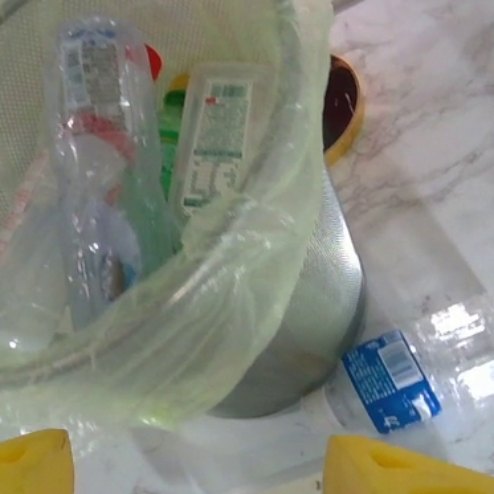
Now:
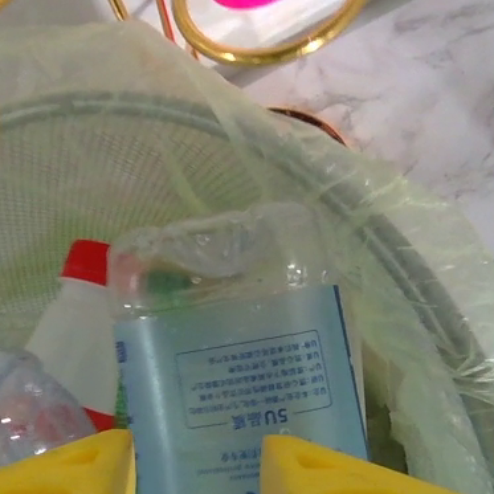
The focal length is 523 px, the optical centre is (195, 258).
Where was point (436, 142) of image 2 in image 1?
[430, 73]
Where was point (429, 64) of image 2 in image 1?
[433, 16]
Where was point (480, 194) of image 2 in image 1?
[460, 109]
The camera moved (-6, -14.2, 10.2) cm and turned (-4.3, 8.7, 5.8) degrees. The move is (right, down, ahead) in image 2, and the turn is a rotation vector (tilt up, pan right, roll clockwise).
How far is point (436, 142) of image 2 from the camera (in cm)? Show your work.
In image 1: (430, 73)
Lens distortion: small
Without the rotation = (430, 73) rotated by (4.3, -8.7, -5.8) degrees = (325, 20)
Parallax in y = 20 - 142 = -122 px
Pixels from centre = 20 - 258 = -238 px
Depth = (focal length * move down - pixels from centre * move ahead) / parallax = (523 * (-14.2) - (-238) * 10.2) / (-122) = (-7426.6 - (-2427.6)) / (-122) = -4999 / (-122) = 41.0 cm
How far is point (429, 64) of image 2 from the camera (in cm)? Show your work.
In image 1: (433, 16)
Lens distortion: small
Without the rotation = (433, 16) rotated by (4.3, -8.7, -5.8) degrees = (323, -38)
Parallax in x = 323 - 429 = -106 px
Pixels from centre = 323 - 195 = 128 px
Depth = (focal length * move right - pixels from centre * move ahead) / parallax = (523 * (-6) - 128 * 10.2) / (-106) = (-3138 - 1305.6) / (-106) = -4443.6 / (-106) = 41.9 cm
